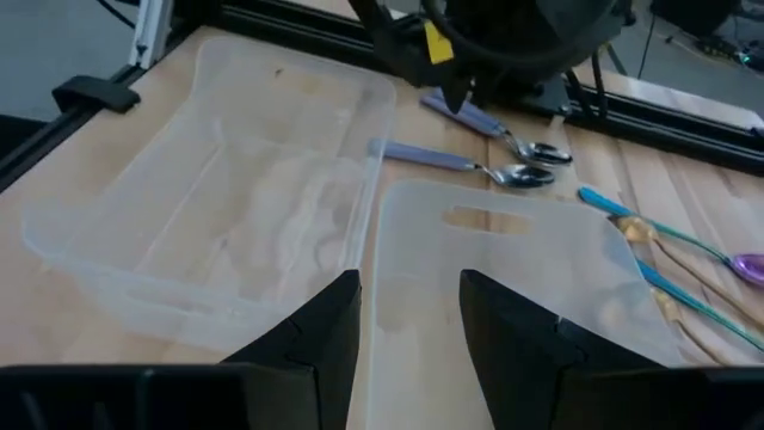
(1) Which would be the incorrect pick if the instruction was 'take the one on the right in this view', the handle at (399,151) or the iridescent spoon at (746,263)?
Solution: The handle.
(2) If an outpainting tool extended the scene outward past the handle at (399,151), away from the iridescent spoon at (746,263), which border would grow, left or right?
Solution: Left.
